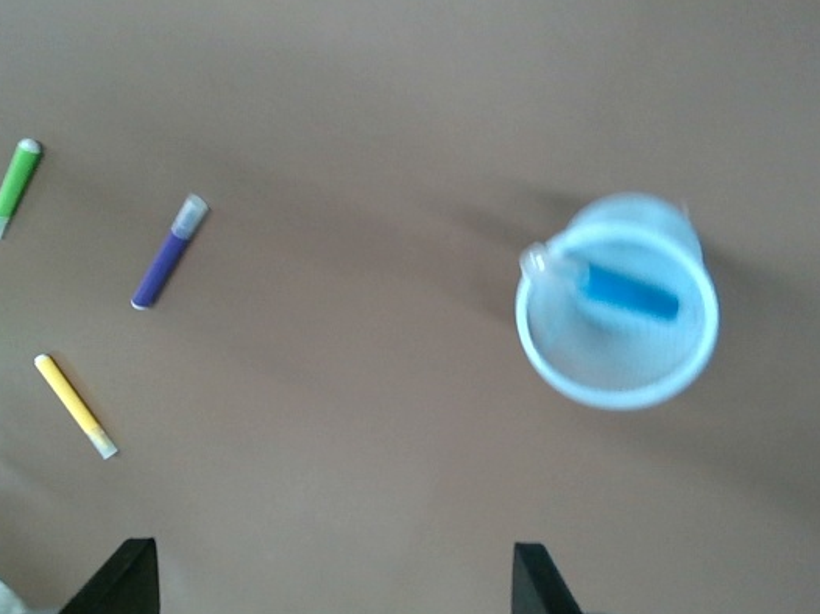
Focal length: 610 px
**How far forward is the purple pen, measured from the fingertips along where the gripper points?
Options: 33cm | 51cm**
33cm

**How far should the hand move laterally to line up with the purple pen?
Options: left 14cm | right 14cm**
left 14cm

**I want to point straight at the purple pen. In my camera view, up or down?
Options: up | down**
up

